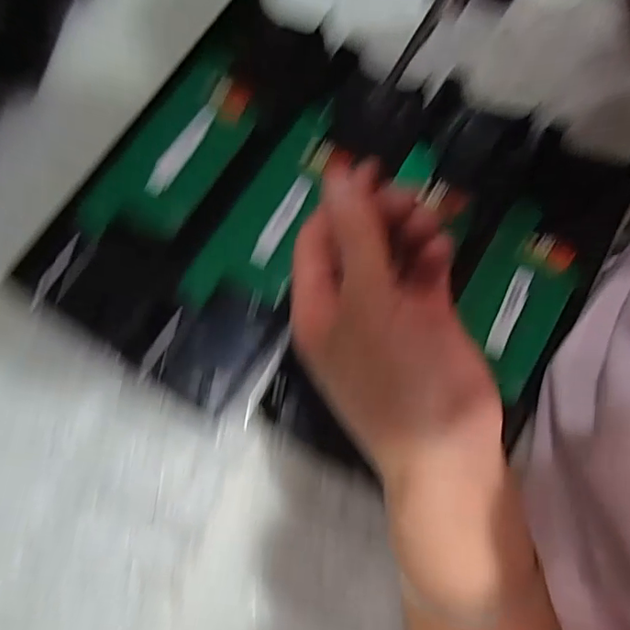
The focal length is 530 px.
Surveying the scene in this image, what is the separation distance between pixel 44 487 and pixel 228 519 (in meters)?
0.107

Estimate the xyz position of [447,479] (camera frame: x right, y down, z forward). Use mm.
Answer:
(48, 59, 187)

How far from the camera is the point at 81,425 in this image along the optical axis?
29.0 cm

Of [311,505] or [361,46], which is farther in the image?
[361,46]

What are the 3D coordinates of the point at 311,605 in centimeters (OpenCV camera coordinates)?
(-0.2, 15.8, 27.3)

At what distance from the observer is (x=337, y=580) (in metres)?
0.276

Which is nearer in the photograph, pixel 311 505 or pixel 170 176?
pixel 311 505

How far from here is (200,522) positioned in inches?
11.07

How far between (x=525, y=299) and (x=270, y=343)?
0.149 m

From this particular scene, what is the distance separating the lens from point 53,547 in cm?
27.5

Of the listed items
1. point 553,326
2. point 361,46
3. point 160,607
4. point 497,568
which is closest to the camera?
point 497,568

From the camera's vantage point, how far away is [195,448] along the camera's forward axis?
0.286 meters

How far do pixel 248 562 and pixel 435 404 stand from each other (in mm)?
159

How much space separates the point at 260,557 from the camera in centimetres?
27.9

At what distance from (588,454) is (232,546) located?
18.4cm

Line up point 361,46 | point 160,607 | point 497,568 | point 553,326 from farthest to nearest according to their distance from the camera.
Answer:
point 361,46 → point 553,326 → point 160,607 → point 497,568

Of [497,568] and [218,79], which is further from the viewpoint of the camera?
[218,79]

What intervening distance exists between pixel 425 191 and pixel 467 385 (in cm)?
15.9

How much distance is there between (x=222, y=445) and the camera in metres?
0.286

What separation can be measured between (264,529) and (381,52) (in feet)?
0.988

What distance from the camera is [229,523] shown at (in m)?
0.281

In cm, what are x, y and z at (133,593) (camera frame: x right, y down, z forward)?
(-10.0, 15.3, 27.1)

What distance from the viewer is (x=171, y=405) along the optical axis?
28.9cm
